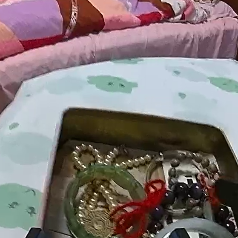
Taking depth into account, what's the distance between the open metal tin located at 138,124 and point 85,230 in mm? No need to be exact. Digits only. 109
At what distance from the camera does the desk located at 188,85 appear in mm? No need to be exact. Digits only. 378
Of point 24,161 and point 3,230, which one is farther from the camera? point 24,161
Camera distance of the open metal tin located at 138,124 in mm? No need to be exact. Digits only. 236
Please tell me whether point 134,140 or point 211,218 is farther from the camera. point 134,140
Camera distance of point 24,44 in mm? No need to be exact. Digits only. 776
